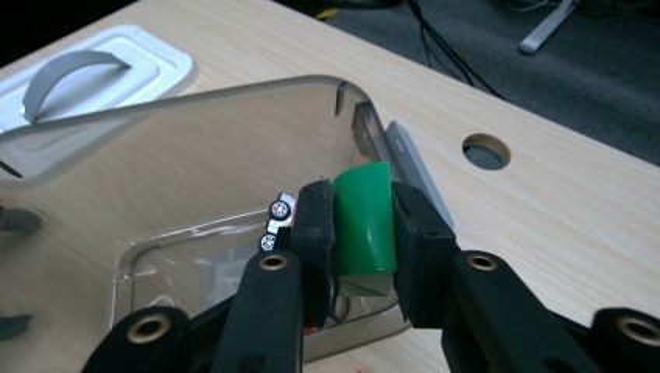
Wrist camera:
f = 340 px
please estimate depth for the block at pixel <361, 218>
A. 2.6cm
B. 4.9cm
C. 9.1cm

C

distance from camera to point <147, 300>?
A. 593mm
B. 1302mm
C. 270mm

C

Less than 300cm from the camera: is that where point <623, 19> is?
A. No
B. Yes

B

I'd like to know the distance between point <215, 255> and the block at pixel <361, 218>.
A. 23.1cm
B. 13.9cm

A

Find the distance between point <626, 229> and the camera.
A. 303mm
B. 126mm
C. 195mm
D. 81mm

A

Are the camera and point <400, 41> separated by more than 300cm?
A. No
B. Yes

A

